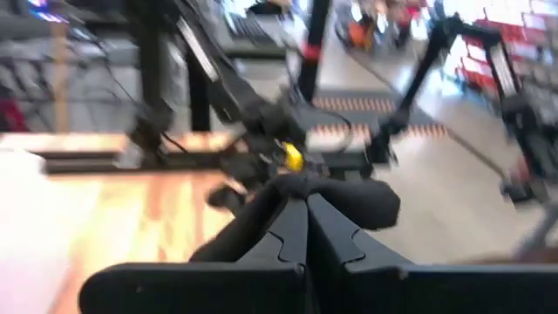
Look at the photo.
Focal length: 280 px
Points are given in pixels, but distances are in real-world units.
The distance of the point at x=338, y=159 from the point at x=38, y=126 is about 260 cm.
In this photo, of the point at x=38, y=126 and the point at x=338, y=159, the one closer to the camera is the point at x=338, y=159.
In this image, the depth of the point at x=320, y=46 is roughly 61 cm.
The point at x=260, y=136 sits 47 cm from the camera.
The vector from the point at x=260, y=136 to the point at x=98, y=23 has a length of 91 cm.
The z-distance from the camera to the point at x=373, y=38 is 452 cm.
